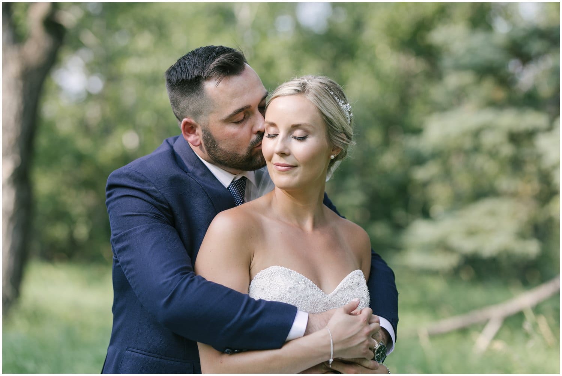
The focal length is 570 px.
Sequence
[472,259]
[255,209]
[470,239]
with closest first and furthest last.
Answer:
1. [255,209]
2. [470,239]
3. [472,259]

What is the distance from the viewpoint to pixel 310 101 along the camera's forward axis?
8.66ft

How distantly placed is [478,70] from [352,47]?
7.74 m

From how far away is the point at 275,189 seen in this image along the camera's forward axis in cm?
286

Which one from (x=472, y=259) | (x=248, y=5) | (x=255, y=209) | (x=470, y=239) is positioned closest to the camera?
(x=255, y=209)

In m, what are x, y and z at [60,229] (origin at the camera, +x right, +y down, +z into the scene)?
(-7.27, 1.38, 18.66)

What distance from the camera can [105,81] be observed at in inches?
795

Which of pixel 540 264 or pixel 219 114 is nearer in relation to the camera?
pixel 219 114

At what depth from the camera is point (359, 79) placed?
18141mm

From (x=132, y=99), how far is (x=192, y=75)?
17.3 m

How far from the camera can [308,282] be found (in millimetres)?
2594

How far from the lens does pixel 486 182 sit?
1337 cm

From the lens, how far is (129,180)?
2.73m

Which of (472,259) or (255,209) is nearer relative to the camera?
(255,209)

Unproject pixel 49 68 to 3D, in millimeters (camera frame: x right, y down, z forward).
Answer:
(-3371, -1747, 8258)

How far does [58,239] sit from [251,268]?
59.6 ft

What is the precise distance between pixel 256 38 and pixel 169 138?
624 inches

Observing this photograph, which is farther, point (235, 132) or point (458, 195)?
point (458, 195)

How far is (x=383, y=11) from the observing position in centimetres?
1803

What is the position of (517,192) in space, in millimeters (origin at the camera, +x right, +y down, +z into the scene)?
(5235, 91, 12562)

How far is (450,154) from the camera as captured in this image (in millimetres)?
13656

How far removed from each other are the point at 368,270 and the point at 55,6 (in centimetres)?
663

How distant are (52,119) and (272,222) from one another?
17179 millimetres
